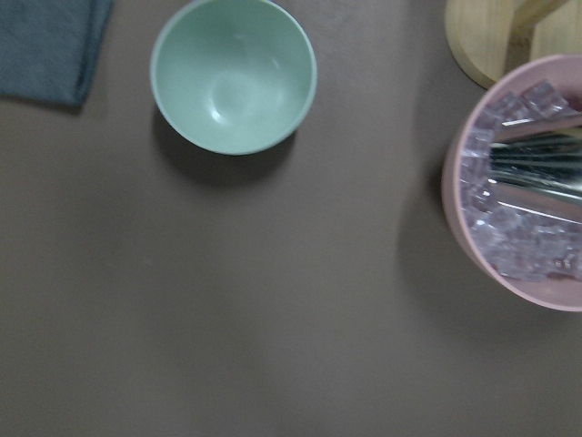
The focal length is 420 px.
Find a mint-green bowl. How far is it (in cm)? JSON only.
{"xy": [233, 78], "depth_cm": 39.2}
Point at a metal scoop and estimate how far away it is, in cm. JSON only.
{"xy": [537, 161], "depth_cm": 33.8}
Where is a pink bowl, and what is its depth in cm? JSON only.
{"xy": [452, 214], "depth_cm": 32.9}
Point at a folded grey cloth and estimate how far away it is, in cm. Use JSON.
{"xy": [45, 40], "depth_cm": 37.9}
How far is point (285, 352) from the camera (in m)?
0.40
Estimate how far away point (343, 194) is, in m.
0.40
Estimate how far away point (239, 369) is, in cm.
39.4
